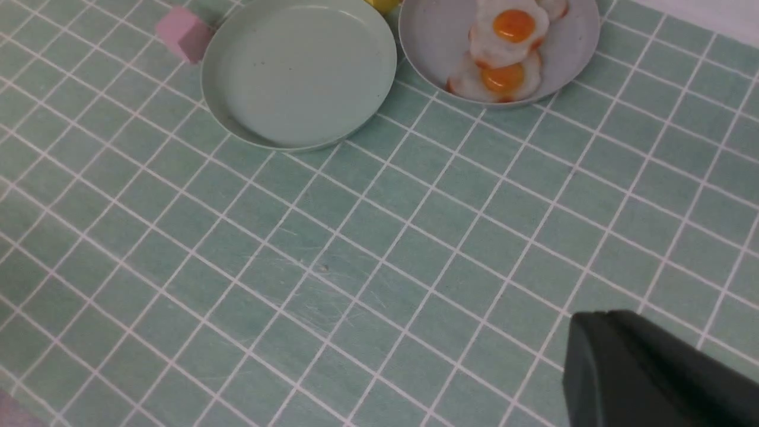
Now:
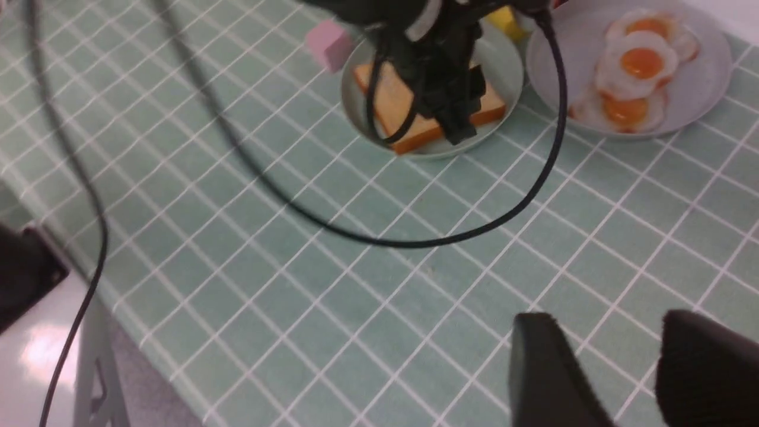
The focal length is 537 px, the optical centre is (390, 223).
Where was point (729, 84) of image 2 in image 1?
[599, 39]
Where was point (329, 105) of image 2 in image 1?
[193, 101]
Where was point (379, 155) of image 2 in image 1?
[256, 152]
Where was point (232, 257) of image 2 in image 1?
[104, 284]
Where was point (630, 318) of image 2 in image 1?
[524, 289]
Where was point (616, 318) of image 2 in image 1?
[511, 292]
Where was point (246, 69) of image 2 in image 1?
[94, 71]
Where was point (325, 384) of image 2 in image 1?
[225, 405]
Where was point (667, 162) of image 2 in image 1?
[547, 126]
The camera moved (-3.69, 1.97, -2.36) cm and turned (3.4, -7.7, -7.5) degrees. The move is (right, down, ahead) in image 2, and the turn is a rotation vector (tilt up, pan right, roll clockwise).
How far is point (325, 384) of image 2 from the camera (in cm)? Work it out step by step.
Same point in image 1: (225, 405)
Lens distortion: small
Without the rotation = (225, 405) rotated by (-3.4, 7.7, 7.5) degrees = (275, 416)
Shift in x = 275 - 325 = -50 px
Pixels from centre = 275 - 390 = -115 px
Depth = (focal length × move right - pixels from centre × move ahead) / shift = (537 × (-3.69) - (-115) × (-2.36)) / (-50) = (-1981.53 - 271.4) / (-50) = -2252.93 / (-50) = 45.1 cm
